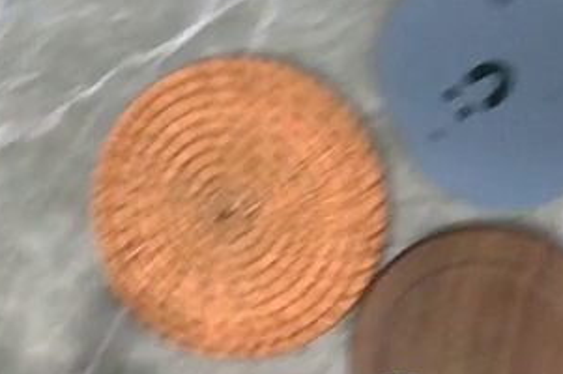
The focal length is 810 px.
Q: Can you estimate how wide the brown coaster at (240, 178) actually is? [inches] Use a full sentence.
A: The span of the brown coaster at (240, 178) from edge to edge is 4.2 in.
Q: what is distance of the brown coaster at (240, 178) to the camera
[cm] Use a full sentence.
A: The distance from the camera to the brown coaster at (240, 178) is 28.8 cm.
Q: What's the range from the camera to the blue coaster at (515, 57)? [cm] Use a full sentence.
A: The blue coaster at (515, 57) lies at roughly 26.3 cm from the camera.
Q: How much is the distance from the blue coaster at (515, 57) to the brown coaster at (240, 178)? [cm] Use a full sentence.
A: The vector from the blue coaster at (515, 57) to the brown coaster at (240, 178) has a length of 9.9 cm.
